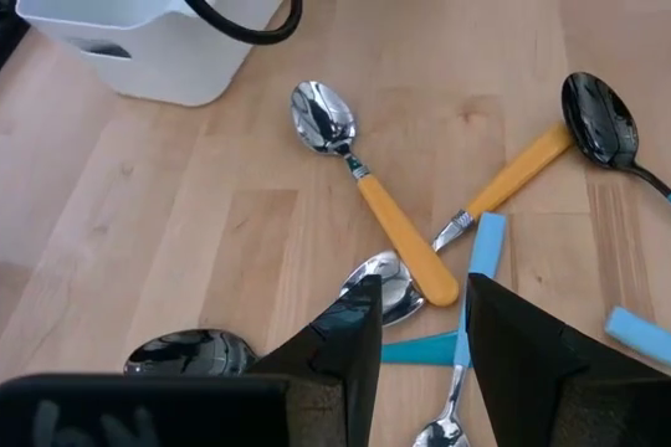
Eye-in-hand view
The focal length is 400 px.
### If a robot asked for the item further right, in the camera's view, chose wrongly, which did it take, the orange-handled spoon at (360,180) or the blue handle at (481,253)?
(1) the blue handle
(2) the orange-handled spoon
2

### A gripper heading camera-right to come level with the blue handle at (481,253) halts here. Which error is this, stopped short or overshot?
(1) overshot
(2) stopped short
2

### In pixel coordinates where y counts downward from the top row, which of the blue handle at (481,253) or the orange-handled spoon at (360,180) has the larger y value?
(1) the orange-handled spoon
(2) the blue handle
2

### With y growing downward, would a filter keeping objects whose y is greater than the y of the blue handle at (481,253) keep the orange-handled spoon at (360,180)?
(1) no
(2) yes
1

